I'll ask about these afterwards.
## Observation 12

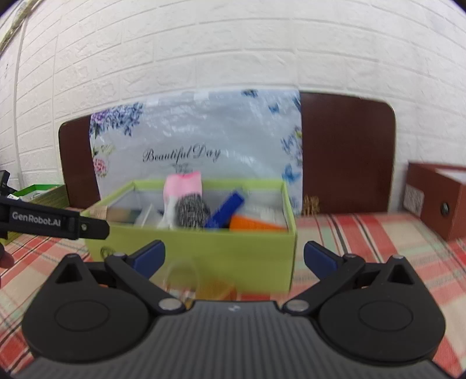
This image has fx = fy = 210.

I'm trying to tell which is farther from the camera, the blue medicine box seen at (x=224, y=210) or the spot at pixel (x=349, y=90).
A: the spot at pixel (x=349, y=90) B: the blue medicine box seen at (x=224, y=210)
A
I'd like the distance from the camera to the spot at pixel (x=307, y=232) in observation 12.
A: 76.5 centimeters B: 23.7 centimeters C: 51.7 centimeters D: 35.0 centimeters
D
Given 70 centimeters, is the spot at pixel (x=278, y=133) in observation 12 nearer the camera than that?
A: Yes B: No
A
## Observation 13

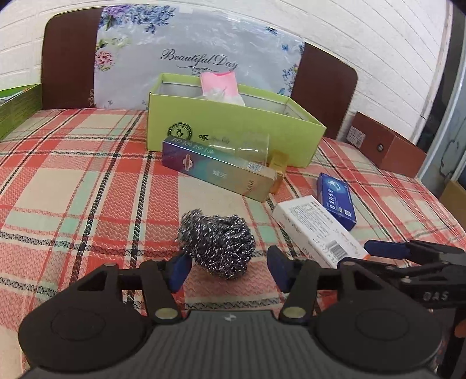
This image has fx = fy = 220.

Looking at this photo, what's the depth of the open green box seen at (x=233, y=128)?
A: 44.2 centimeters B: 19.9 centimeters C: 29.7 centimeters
C
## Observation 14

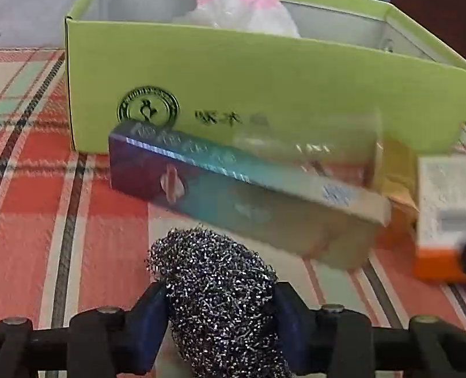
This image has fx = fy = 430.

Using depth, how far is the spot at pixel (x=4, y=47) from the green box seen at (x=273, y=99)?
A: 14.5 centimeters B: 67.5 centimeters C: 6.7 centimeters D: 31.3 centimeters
D
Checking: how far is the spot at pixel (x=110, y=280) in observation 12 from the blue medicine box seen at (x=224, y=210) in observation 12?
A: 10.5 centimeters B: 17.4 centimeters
B
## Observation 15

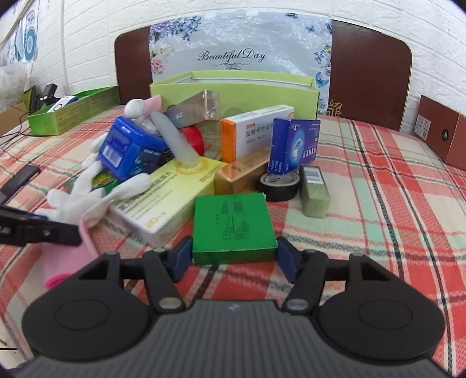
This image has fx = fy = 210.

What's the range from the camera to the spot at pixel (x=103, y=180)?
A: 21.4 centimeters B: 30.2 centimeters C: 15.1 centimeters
A
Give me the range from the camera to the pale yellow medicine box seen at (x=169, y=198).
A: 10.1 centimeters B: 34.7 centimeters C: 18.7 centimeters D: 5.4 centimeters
C
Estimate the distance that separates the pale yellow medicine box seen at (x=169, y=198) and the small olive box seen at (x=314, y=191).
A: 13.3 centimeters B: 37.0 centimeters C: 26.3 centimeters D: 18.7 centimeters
A
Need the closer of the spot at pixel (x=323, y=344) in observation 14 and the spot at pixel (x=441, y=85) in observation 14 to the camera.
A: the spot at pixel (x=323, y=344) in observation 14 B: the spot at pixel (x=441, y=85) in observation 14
A
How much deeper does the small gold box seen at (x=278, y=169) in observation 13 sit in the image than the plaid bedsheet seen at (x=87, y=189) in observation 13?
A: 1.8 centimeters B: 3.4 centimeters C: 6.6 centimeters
C
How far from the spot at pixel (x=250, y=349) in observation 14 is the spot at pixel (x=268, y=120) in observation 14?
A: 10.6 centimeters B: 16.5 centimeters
B
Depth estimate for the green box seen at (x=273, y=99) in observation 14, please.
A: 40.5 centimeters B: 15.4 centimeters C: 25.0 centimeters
C
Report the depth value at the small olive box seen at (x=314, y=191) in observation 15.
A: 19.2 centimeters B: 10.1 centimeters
A
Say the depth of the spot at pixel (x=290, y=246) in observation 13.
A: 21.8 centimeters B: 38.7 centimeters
A
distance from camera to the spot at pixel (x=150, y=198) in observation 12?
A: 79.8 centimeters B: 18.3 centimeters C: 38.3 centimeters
C
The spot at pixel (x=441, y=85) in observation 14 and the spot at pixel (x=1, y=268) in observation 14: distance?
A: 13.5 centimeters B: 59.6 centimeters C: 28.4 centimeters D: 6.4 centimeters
C
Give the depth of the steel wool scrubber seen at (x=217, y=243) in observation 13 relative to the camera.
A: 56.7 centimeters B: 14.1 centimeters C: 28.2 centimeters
B
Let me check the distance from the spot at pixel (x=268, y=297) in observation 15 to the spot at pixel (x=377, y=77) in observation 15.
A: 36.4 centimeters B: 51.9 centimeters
B
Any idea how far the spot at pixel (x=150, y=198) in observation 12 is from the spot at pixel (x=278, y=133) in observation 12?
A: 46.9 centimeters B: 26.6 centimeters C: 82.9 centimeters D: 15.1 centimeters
B
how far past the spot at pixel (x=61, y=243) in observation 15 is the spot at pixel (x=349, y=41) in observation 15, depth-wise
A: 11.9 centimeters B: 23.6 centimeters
B
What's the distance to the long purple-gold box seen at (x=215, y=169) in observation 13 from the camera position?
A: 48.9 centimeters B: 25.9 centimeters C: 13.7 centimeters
B
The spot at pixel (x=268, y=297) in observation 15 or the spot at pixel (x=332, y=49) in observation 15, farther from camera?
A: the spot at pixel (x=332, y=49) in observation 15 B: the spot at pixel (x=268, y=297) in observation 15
A
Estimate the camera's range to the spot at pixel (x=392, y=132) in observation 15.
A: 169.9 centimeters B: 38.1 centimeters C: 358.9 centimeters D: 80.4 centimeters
B
